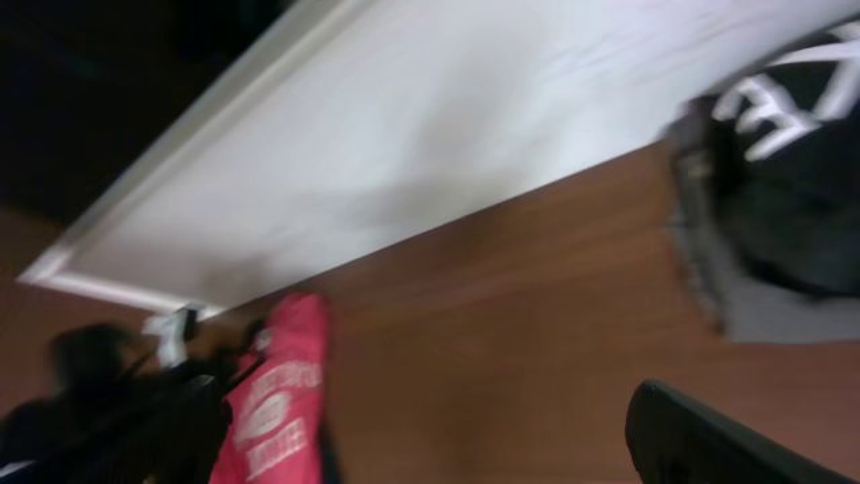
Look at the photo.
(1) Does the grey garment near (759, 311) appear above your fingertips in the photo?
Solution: yes
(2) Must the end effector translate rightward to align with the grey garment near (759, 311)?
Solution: yes
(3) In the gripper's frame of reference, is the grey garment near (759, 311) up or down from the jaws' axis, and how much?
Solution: 154 millimeters down
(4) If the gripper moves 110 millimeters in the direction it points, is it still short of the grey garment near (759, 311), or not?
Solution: yes
